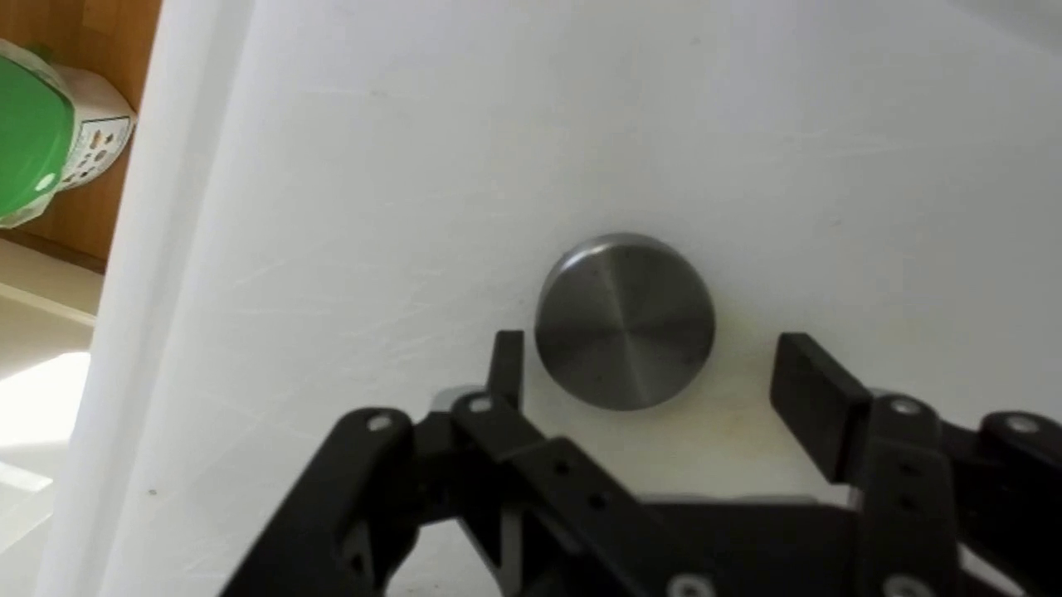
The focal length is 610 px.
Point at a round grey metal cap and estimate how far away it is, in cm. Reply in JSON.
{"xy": [625, 326], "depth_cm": 15.0}
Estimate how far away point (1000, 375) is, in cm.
16.5
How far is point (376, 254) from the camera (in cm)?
16.2
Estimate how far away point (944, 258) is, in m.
0.156
